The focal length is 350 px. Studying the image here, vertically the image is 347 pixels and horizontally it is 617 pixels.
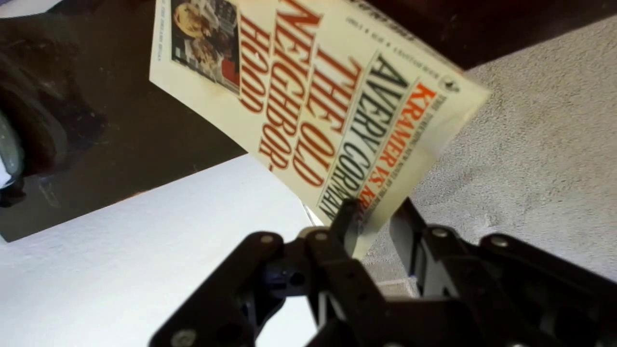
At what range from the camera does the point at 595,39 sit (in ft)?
2.376

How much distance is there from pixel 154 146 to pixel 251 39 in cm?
15.4

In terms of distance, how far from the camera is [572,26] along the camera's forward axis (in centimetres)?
15.3

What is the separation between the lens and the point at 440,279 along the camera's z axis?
100 millimetres

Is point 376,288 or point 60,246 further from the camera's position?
point 60,246

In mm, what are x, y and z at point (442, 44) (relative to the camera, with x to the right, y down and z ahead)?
(65, -65, 174)

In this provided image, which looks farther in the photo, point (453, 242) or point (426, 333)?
point (453, 242)

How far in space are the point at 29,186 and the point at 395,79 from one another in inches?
16.47

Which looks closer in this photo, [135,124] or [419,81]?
[419,81]

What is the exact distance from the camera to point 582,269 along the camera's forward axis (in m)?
0.105

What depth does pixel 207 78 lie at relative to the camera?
0.200 m

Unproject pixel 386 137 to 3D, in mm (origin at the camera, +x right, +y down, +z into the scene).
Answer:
(31, -16, 146)

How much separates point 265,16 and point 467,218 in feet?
3.294

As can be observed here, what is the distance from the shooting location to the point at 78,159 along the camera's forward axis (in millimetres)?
328

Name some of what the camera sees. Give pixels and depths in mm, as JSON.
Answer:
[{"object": "cream paperback", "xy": [311, 108], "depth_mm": 165}]

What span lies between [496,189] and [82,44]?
38.09 inches

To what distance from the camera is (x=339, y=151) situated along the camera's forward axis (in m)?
0.165

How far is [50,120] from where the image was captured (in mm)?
320
